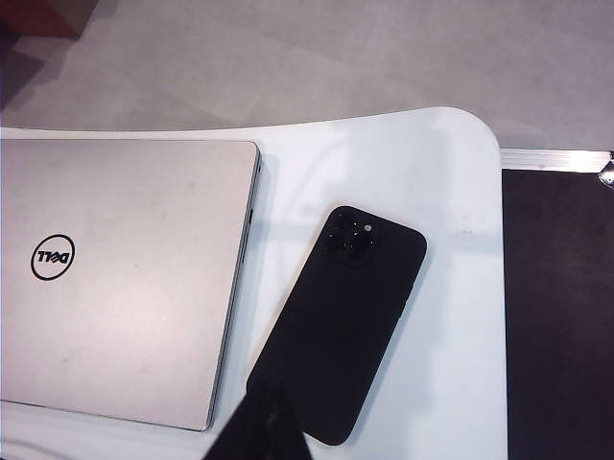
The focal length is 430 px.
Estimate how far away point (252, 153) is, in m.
0.37
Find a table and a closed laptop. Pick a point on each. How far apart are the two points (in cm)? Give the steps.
Table: pixel (451, 288), depth ≈ 31.9 cm
Closed laptop: pixel (116, 288), depth ≈ 34.6 cm
Gap in the image plane ≈ 25.6 cm
Depth gap = 34.6 - 31.9 = 2.7 cm
Straight-line distance = √(gap in the image plane² + depth gap²) = √(25.6² + 2.7²) = 25.7 cm
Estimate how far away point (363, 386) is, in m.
0.30
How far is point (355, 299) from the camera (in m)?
0.32
